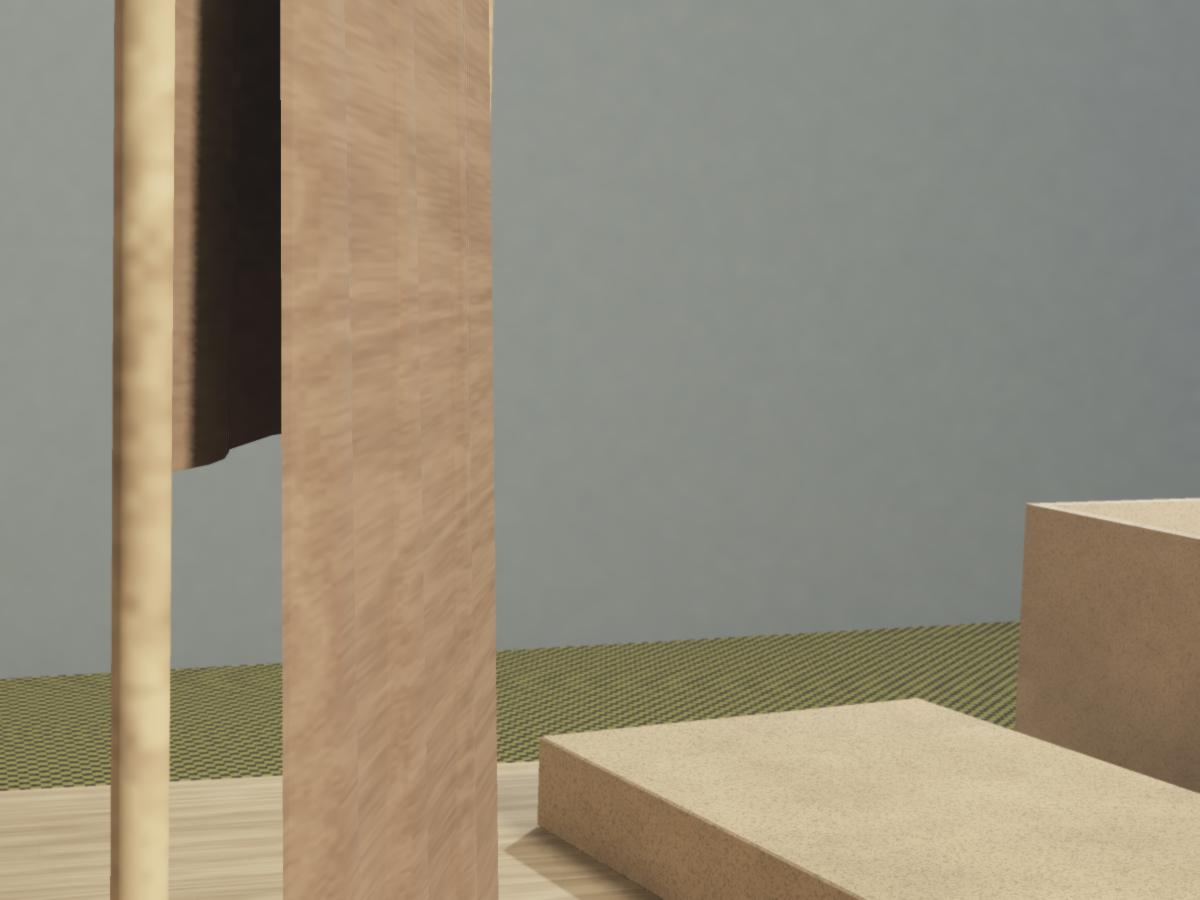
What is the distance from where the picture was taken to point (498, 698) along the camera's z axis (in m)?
3.720

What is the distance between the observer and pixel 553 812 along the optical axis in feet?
2.472

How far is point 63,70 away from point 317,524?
3658 mm

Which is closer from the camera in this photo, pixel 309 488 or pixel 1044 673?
pixel 309 488

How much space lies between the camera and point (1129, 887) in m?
0.595

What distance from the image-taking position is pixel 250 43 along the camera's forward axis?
272 millimetres

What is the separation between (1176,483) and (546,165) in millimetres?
1842

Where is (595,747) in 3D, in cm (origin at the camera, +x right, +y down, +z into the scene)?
(-0.2, 11.4, 74.7)

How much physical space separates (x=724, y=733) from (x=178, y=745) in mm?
2665

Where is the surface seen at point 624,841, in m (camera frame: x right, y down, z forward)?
(0.009, 0.141, 0.704)

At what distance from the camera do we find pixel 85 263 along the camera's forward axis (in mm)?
3750

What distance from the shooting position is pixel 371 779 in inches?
11.49

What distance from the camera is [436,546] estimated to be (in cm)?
33.9

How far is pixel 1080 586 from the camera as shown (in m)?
0.827

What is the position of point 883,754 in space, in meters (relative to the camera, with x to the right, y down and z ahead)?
(0.108, 0.117, 0.749)

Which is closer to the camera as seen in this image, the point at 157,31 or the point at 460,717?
the point at 157,31

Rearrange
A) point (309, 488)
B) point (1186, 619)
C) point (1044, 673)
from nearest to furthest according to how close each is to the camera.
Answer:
point (309, 488), point (1186, 619), point (1044, 673)

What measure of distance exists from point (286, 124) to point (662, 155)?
4.020 m

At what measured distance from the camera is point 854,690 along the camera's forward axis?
388.1cm

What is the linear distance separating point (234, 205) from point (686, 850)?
1.451 feet

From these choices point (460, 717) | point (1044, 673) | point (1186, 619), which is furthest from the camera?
point (1044, 673)

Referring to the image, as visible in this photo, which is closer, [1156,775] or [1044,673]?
[1156,775]

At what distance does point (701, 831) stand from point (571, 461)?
354.2 cm
